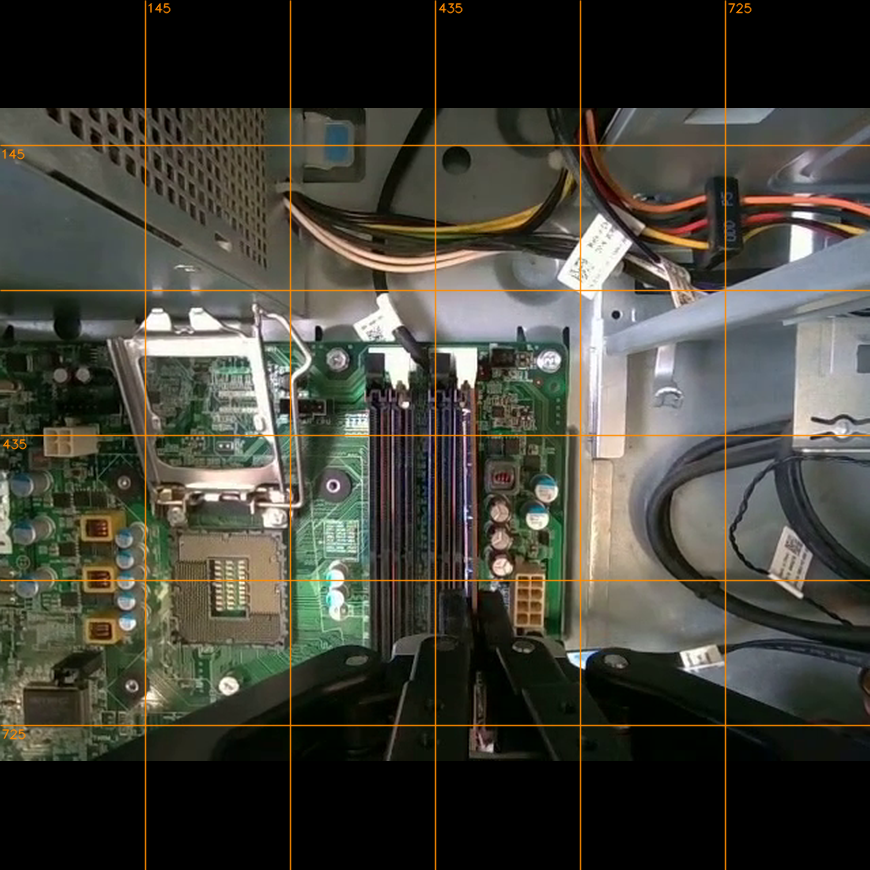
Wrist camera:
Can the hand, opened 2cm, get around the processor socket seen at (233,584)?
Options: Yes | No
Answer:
No
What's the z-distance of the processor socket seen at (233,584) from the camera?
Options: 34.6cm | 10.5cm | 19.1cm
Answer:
19.1cm
